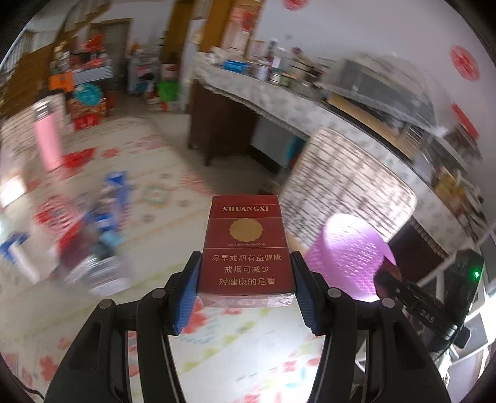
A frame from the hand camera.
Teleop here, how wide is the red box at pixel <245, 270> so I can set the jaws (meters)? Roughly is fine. Approx. 0.05 meters.
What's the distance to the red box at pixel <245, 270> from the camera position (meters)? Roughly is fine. Approx. 0.10 meters.
